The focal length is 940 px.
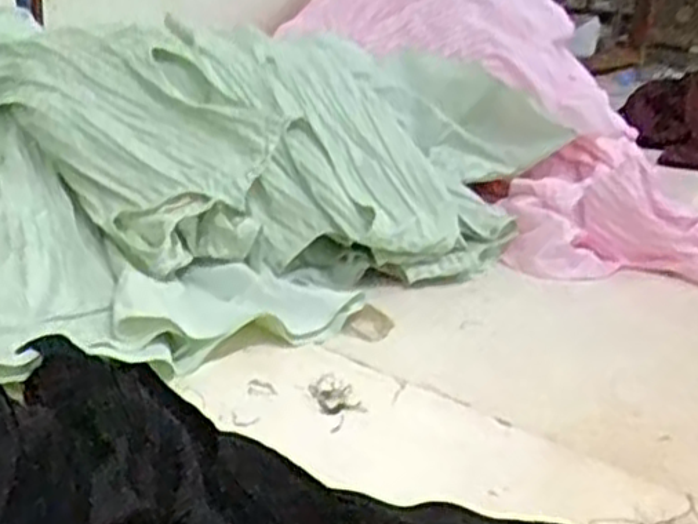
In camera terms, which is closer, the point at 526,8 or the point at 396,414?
the point at 396,414

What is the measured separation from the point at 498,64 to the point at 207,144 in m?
0.549

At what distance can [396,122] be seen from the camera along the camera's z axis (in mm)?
1315

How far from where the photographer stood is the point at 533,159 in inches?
54.92

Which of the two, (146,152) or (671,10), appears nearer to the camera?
(146,152)

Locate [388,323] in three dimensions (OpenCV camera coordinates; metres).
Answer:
(0.042, 0.066, 1.000)

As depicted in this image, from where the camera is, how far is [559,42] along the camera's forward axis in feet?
4.782

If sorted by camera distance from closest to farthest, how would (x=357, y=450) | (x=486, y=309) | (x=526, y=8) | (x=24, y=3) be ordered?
(x=357, y=450)
(x=486, y=309)
(x=24, y=3)
(x=526, y=8)

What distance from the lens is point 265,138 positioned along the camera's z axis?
3.327 feet

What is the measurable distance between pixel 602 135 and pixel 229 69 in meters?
0.592

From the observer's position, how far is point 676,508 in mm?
701

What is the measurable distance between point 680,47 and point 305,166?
1.575m

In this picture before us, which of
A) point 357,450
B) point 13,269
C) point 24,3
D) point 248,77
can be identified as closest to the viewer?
point 357,450

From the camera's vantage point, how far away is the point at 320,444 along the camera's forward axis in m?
0.766

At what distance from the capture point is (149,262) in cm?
92.3

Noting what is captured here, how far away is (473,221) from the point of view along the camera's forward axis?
46.70 inches

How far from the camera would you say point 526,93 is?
53.76 inches

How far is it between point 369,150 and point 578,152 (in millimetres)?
421

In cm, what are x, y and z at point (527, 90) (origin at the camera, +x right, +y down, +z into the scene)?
(25.4, -24.5, 136.7)

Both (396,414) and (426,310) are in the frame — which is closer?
(396,414)

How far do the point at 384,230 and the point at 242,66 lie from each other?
28.1cm

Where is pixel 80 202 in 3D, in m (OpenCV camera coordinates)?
(-0.291, -0.065, 1.004)

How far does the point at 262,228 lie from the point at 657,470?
49.6 centimetres
